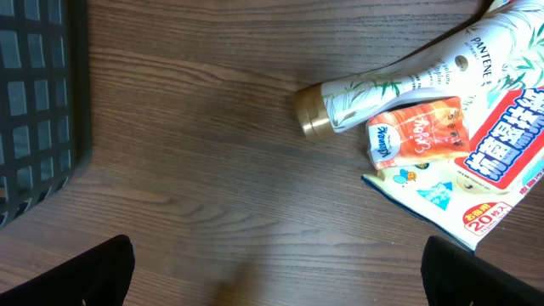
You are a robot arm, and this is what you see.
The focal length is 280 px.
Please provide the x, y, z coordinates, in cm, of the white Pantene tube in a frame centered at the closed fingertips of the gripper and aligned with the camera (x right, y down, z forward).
(15.7, -10.2, 10.4)
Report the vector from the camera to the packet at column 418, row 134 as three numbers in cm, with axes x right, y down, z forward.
(12.4, -1.6, 23.3)
